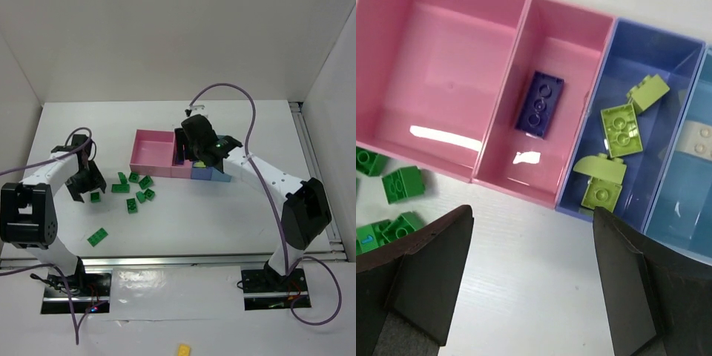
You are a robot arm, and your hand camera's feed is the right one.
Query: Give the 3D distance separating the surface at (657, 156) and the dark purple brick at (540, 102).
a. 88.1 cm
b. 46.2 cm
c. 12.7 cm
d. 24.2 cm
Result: c. 12.7 cm
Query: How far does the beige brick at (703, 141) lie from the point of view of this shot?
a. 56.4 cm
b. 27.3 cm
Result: b. 27.3 cm
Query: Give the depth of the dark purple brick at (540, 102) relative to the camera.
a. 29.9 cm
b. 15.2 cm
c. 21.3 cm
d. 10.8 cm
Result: a. 29.9 cm
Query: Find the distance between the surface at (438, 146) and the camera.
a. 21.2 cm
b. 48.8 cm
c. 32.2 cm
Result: c. 32.2 cm
